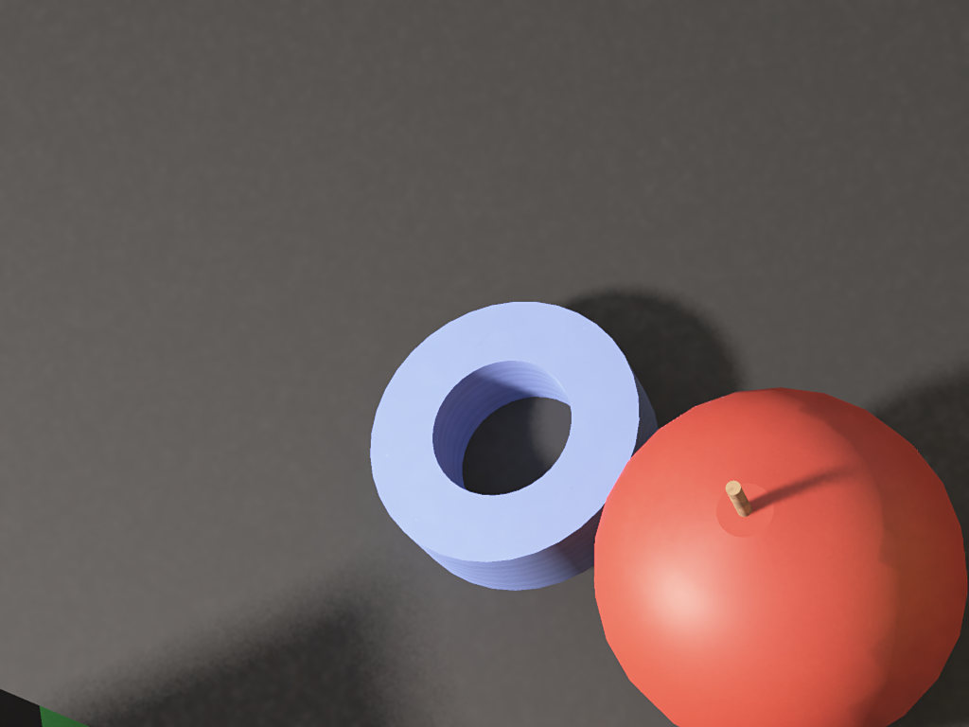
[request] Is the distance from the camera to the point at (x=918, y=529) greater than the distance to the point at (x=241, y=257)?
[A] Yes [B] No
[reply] B
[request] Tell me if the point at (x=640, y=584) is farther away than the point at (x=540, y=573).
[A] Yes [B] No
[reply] B
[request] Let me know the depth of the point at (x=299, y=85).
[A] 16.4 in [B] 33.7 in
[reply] A
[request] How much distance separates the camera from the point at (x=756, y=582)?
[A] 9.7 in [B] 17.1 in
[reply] A
